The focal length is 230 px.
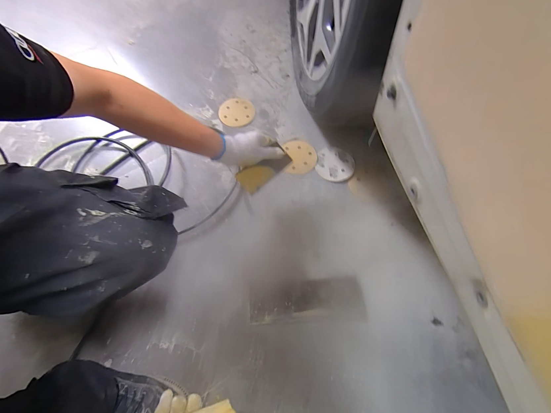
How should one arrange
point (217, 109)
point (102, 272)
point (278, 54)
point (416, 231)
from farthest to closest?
point (278, 54), point (217, 109), point (416, 231), point (102, 272)

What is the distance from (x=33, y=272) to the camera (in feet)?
1.027

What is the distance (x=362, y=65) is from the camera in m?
0.428

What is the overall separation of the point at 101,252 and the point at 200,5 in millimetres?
1189

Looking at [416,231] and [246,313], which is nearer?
[246,313]

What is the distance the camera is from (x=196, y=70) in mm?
863

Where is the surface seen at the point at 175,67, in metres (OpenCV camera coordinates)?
(-0.379, -0.529, 0.890)

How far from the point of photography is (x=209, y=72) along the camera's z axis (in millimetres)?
851

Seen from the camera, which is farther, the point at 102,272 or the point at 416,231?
the point at 416,231

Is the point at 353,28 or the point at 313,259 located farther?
the point at 313,259

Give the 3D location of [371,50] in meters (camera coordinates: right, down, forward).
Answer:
(0.160, -0.260, 0.390)

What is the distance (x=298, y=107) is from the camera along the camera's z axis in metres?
0.794

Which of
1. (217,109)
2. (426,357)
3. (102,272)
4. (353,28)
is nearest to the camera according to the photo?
(102,272)

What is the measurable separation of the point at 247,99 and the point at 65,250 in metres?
0.676

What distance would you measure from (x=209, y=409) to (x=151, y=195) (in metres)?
0.358

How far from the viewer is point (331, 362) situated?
50.0cm

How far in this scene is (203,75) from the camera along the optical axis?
0.852 meters

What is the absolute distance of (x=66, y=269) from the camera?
323 millimetres

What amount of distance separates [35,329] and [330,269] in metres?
0.720

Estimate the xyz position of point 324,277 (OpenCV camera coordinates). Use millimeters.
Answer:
(122, 176, 580)

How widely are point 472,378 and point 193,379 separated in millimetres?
598

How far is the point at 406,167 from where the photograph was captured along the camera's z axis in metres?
0.305

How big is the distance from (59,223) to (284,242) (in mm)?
449
